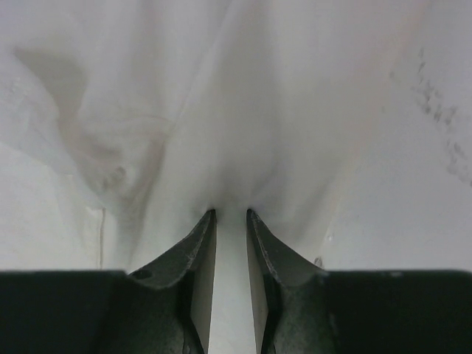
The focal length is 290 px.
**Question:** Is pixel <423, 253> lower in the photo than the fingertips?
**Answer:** Yes

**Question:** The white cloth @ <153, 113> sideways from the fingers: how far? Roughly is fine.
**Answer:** Left 4 cm

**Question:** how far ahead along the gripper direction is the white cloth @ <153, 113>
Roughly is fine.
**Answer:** 3 cm

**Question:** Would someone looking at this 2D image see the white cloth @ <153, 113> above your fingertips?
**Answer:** Yes

